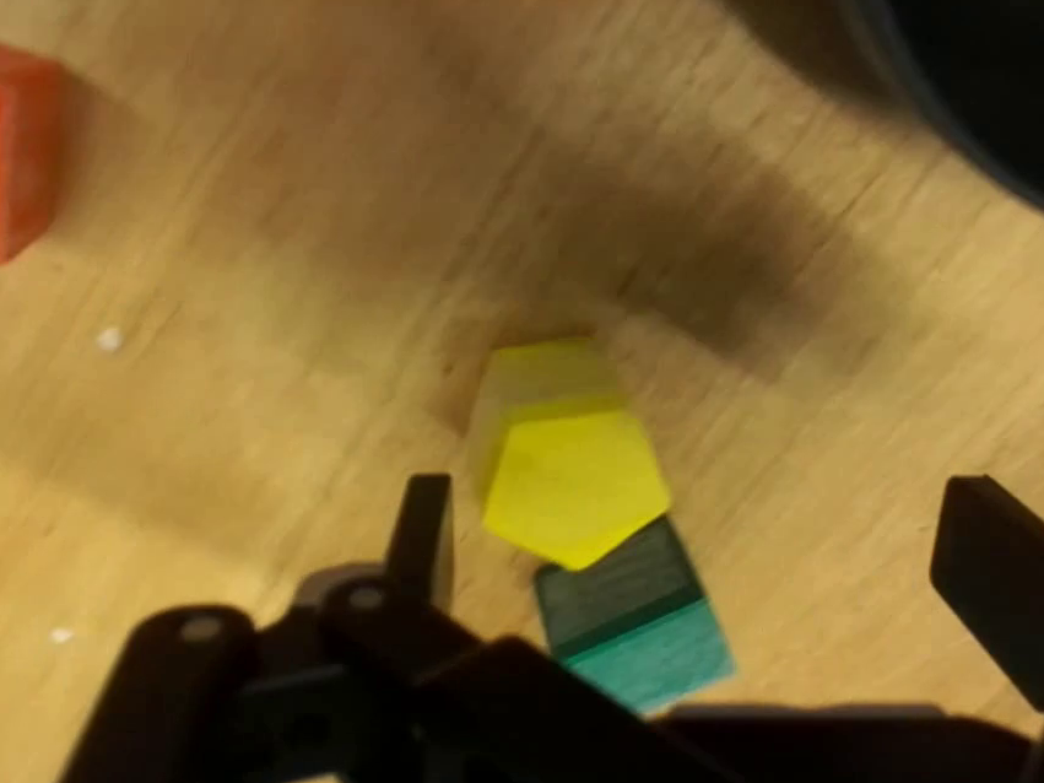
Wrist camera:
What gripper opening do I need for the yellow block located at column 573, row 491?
About 36mm.

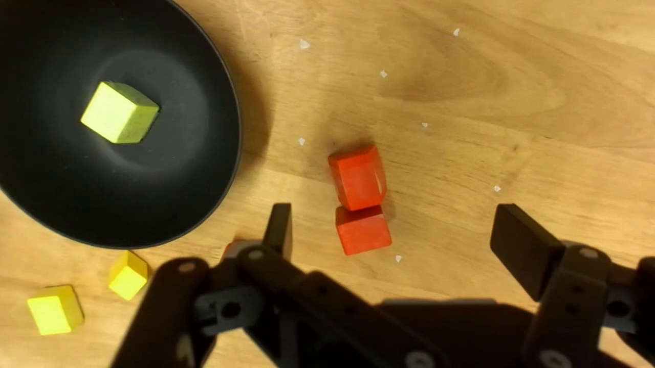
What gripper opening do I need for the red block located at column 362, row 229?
About 36mm.

